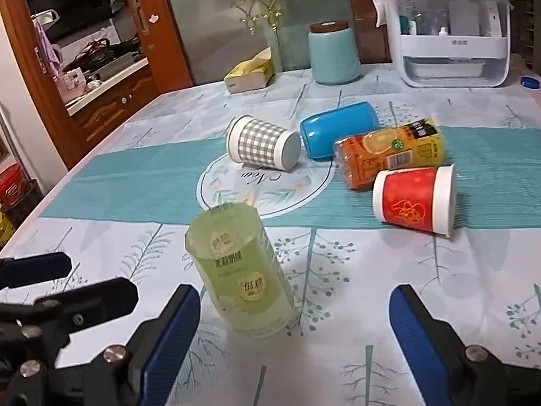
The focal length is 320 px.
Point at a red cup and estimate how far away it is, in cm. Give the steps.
Position in the image: (416, 199)
Opposite edges: (414, 168), (414, 228)
Span in the image = 228 - 168 = 60 px
Real span ≈ 5.7 cm
Depth = focal length × real span / span in the image = 320 × 5.7 / 60 = 30.4 cm
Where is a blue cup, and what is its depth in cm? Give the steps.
Position in the image: (320, 130)
Opposite edges: (303, 142), (377, 118)
Span in the image = √((377 - 303)² + (142 - 118)²) = 78 px
Real span ≈ 10.5 cm
Depth = focal length × real span / span in the image = 320 × 10.5 / 78 = 43.1 cm
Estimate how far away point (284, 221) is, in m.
0.364
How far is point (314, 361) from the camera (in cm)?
23.0
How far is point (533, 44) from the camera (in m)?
2.112
